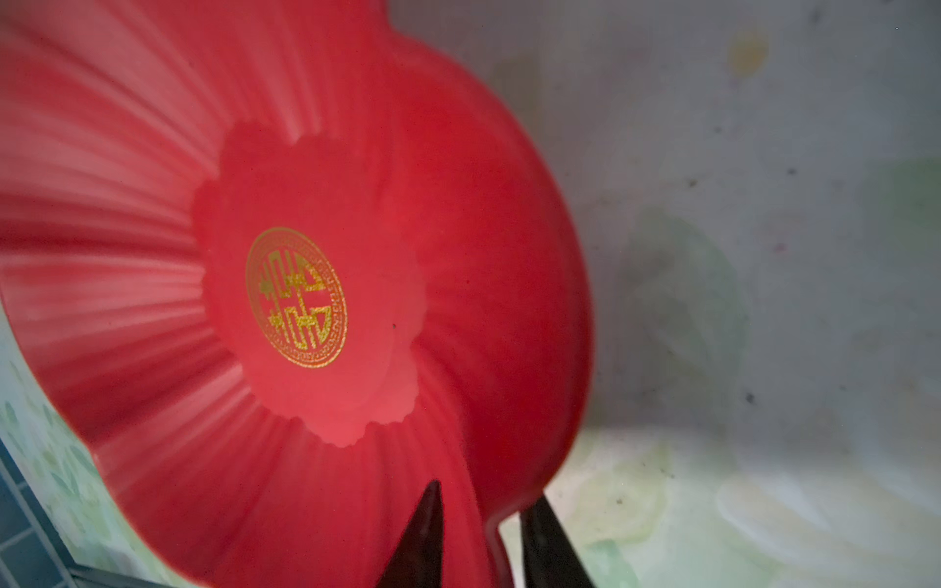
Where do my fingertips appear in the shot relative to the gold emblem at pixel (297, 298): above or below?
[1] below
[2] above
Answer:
1
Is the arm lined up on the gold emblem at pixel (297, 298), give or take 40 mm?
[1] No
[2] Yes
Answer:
1
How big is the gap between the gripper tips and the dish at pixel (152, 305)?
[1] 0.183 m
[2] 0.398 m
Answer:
1
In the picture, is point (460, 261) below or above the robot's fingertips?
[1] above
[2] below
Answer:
1
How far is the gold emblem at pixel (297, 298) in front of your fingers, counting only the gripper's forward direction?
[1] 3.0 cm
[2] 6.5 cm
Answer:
2
